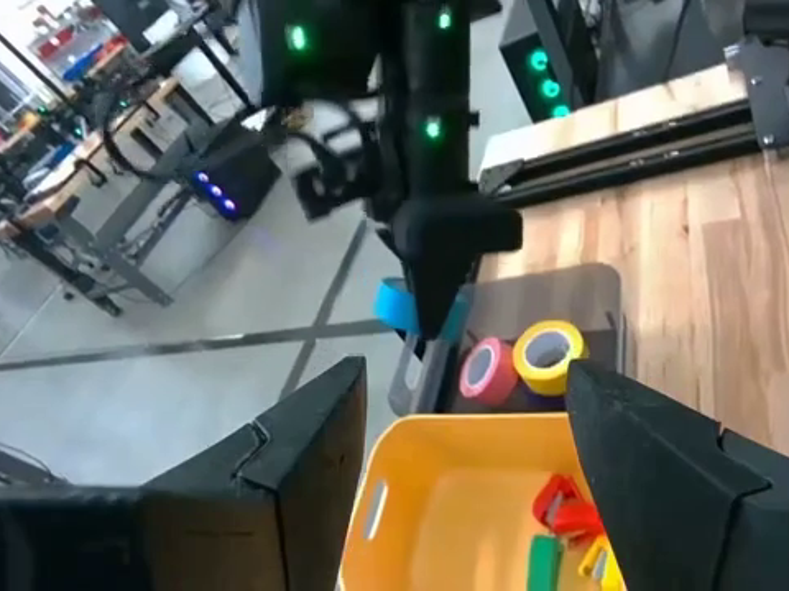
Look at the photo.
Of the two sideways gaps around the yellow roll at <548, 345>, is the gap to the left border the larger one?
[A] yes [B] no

[A] yes

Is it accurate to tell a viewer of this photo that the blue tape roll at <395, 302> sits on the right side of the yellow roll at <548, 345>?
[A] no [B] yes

[A] no

